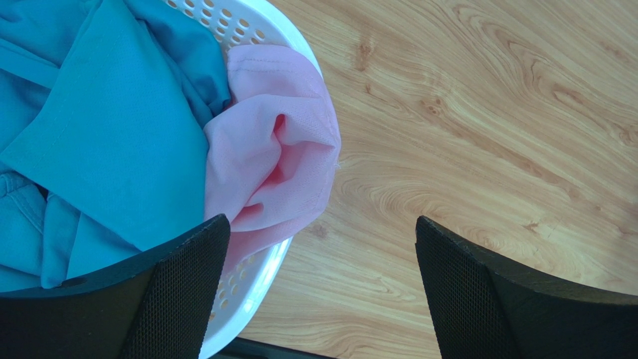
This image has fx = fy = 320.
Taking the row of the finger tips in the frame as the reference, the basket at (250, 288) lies below it.
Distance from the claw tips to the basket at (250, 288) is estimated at 0.09 m.
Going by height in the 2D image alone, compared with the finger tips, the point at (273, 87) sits higher.
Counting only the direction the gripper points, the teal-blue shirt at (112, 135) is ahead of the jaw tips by 0.06 m.
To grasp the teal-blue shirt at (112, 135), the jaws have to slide left.
